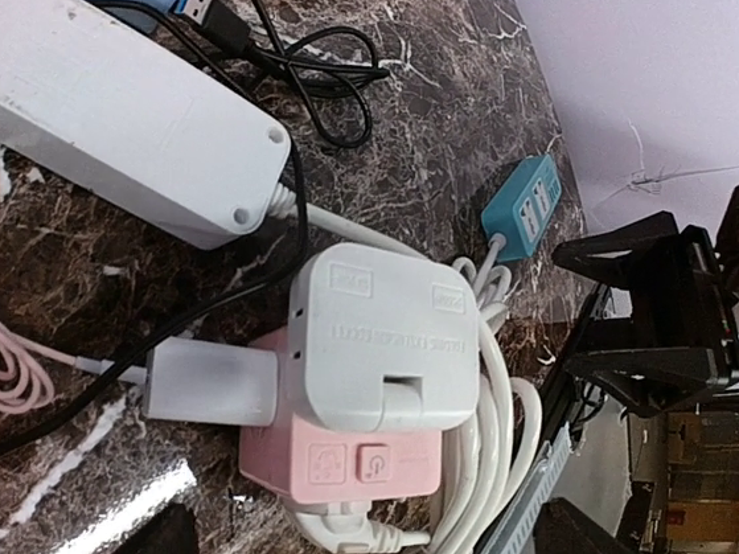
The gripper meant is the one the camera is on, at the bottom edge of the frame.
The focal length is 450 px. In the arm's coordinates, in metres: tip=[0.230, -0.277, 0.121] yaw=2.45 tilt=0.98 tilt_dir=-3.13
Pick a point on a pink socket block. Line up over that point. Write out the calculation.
Pink socket block: at (304, 462)
Spot straight below the gripper: (169, 454)
Error right in the picture ≈ 0.014 m
Error up in the picture ≈ 0.008 m
Picture right, in the arm's axes = (cos(yaw), sin(yaw)) = (cos(2.45), sin(2.45)) = (-0.770, 0.638)
Picture up, in the arm's axes = (-sin(yaw), cos(yaw)) = (-0.638, -0.770)
Move = error right × picture right + error up × picture up = 0.014 × (-0.770, 0.638) + 0.008 × (-0.638, -0.770) = (-0.016, 0.003) m
Target = tip + move = (0.230, -0.277) + (-0.016, 0.003) = (0.214, -0.274) m
Distance to move = √((-0.016)² + 0.003²) = 0.016 m
Already lined up (within 0.02 m)? 0.016 < 0.02, so yes
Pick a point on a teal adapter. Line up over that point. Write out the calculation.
Teal adapter: at (520, 210)
Spot straight below the gripper: (169, 454)
Error right in the picture ≈ 0.273 m
Error up in the picture ≈ 0.159 m
Picture right, in the arm's axes = (cos(yaw), sin(yaw)) = (cos(2.45), sin(2.45)) = (-0.770, 0.638)
Picture up, in the arm's axes = (-sin(yaw), cos(yaw)) = (-0.638, -0.770)
Move = error right × picture right + error up × picture up = 0.273 × (-0.770, 0.638) + 0.159 × (-0.638, -0.770) = (-0.312, 0.052) m
Target = tip + move = (0.230, -0.277) + (-0.312, 0.052) = (-0.082, -0.225) m
Distance to move = √((-0.312)² + 0.052²) = 0.316 m
Already lined up (within 0.02 m)? 0.316 ≥ 0.02, so no
